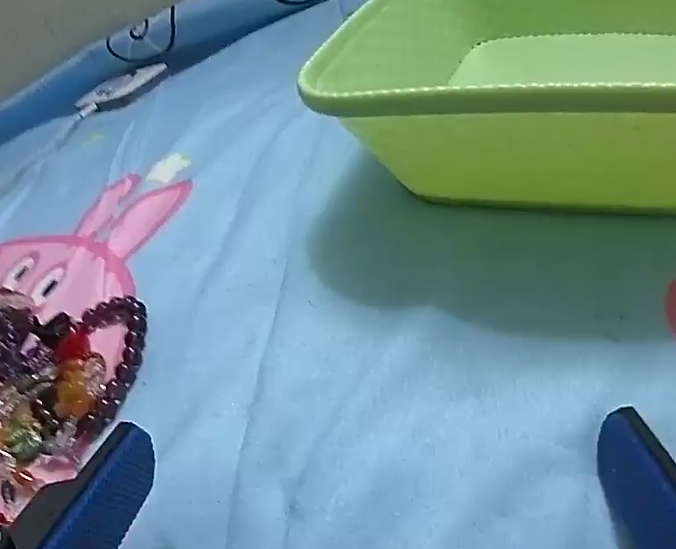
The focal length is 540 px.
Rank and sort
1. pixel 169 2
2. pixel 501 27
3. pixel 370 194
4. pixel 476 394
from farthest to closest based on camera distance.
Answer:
pixel 169 2 → pixel 501 27 → pixel 370 194 → pixel 476 394

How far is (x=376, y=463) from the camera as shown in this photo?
124mm

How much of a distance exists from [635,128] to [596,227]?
0.043 meters

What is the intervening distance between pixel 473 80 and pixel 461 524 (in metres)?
0.196

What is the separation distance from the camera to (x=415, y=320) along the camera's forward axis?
0.150 metres

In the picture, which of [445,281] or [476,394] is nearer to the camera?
[476,394]

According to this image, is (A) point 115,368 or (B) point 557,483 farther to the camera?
(A) point 115,368

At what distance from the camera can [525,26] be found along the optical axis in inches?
9.65

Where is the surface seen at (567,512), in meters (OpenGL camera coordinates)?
(0.048, -0.051, -0.099)

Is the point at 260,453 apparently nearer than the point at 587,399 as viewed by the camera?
No

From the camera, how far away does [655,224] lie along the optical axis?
0.464 ft

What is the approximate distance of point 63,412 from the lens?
167mm

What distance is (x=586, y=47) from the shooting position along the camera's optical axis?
222mm

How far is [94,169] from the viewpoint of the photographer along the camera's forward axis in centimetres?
33.2

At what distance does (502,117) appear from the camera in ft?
0.411

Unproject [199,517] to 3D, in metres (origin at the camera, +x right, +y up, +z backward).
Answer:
(-0.037, -0.064, -0.129)

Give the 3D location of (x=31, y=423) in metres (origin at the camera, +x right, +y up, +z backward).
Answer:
(-0.112, -0.053, -0.167)

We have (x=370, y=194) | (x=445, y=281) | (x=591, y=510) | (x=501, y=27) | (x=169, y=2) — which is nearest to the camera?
(x=591, y=510)

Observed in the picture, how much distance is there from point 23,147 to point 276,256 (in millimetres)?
401

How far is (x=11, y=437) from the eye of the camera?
0.163 meters

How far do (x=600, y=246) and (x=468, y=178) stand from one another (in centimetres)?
4.5

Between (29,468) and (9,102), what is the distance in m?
0.475
